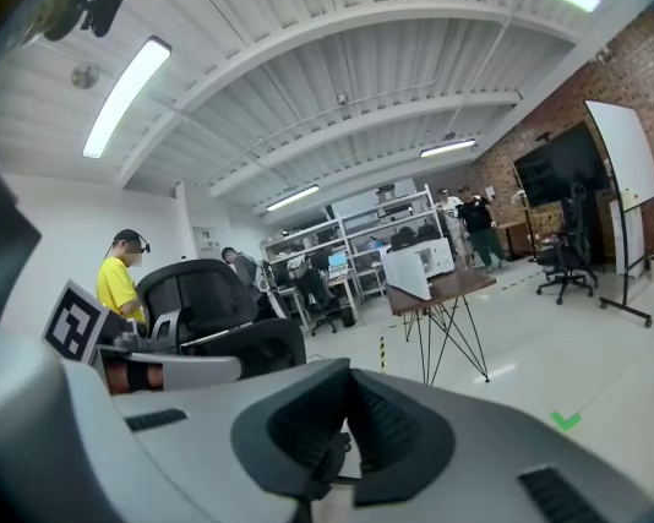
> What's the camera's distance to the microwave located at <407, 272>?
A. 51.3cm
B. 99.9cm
B
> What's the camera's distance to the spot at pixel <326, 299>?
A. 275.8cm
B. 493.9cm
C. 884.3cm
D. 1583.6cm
A
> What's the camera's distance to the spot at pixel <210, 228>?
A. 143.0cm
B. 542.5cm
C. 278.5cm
C
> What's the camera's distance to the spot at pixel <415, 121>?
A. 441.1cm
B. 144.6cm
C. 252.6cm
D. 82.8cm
C
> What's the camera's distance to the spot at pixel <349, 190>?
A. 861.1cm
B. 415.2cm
B
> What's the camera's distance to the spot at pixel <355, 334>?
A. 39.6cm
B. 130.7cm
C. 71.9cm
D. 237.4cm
D
